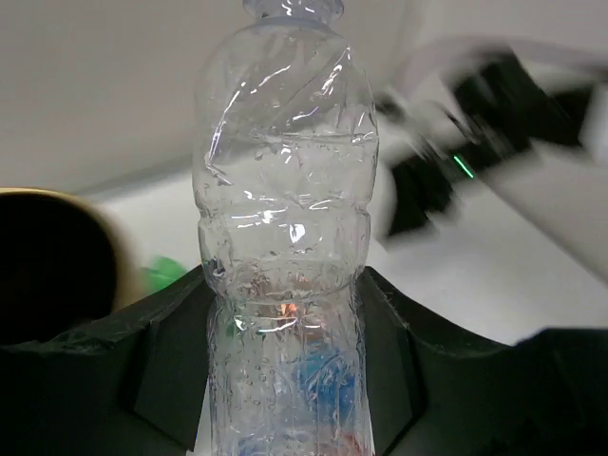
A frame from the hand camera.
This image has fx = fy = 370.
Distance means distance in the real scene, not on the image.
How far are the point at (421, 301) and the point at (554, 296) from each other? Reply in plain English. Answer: Straight-line distance, the point at (421, 301) to the point at (554, 296): 0.239 m.
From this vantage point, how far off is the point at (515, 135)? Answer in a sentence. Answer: The range from the camera to the point at (515, 135) is 0.371 m.
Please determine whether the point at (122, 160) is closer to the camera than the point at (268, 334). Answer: No
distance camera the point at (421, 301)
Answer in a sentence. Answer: From the viewpoint of this photo, the point at (421, 301) is 0.591 m away.
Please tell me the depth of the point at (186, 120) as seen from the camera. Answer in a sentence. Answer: The camera sees the point at (186, 120) at a depth of 0.659 m.
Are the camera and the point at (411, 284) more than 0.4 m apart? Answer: Yes
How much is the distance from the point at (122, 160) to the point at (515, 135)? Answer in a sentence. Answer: The segment joining the point at (122, 160) and the point at (515, 135) has a length of 0.597 m.
